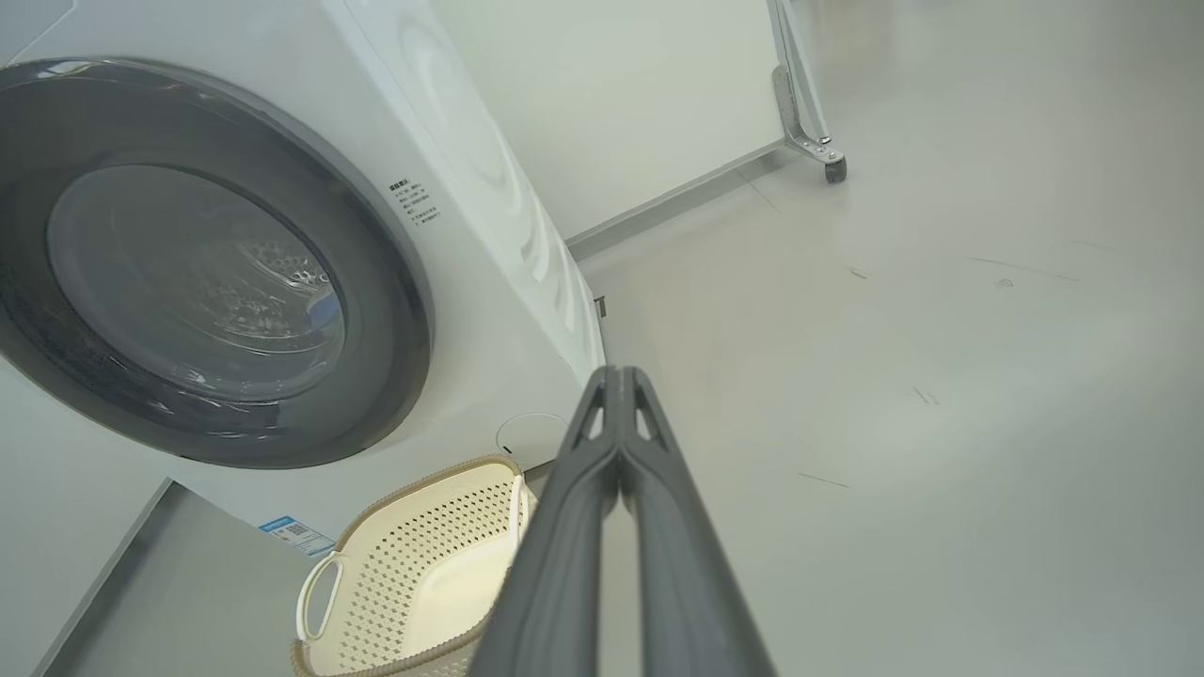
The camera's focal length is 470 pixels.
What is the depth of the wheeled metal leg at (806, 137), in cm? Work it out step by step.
Actual span ≈ 25.5 cm
Edge pixels: (773, 85), (836, 183)
Span in the image = √((836 - 773)² + (183 - 85)²) = 117 px
Distance = focal length · actual span / span in the image = 470 · 25.5 / 117 = 102.4 cm
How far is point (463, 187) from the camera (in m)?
0.484
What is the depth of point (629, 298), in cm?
102.1
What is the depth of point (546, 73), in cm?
93.2
